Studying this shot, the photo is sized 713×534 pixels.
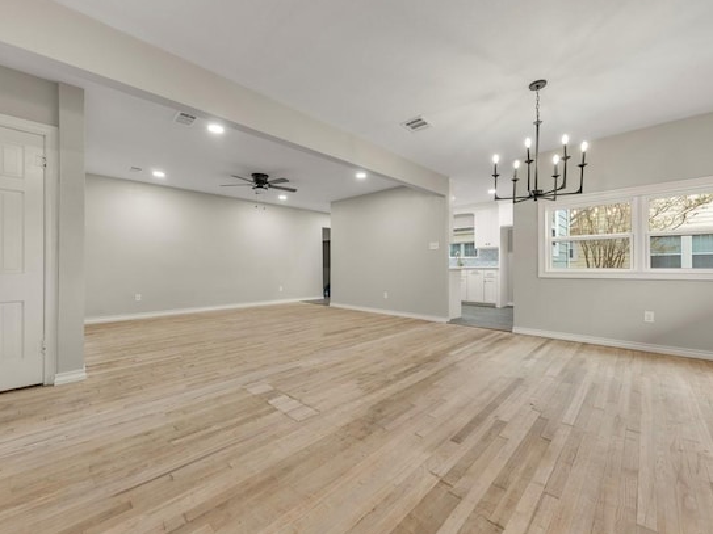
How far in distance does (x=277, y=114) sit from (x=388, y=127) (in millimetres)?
1384

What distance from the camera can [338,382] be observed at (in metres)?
2.64

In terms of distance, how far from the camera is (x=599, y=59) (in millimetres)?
2437

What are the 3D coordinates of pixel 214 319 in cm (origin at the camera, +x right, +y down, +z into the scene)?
(-281, 103, 568)

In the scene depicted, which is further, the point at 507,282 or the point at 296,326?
the point at 507,282

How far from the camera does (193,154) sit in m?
4.33

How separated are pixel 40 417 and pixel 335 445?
2066mm

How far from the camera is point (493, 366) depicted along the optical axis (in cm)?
309

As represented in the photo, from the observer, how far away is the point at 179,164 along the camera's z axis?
4.77m

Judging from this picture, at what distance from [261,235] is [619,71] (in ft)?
23.2

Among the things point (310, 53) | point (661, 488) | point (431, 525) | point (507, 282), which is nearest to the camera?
point (431, 525)

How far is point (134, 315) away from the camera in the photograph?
569 centimetres

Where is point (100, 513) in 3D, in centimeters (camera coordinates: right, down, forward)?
(-109, 105, 123)

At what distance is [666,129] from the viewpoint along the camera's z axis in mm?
3585

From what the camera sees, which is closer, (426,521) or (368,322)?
(426,521)

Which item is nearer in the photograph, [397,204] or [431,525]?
[431,525]

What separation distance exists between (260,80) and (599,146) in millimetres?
4387

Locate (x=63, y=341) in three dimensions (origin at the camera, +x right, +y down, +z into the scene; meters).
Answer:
(-2.59, 0.66, 2.52)

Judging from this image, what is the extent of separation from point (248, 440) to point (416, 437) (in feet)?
3.38

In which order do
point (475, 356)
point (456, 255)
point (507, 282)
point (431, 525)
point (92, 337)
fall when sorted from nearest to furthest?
point (431, 525) < point (475, 356) < point (92, 337) < point (507, 282) < point (456, 255)

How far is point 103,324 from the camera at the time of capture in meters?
5.06

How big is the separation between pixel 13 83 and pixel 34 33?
95 centimetres

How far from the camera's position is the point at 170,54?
7.65 ft
